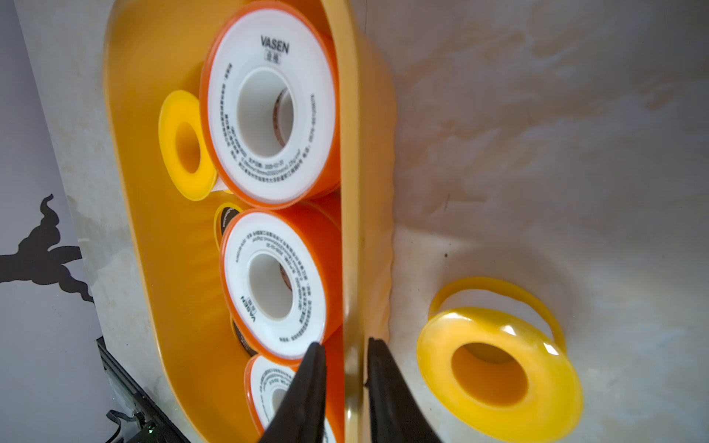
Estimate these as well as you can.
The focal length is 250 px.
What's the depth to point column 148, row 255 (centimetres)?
About 17.0cm
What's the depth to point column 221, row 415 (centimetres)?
About 17.8cm
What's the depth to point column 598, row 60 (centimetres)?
About 8.6cm
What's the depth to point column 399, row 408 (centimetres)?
About 6.3cm
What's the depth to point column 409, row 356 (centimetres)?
About 14.9cm
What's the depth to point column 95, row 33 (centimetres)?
About 27.8cm
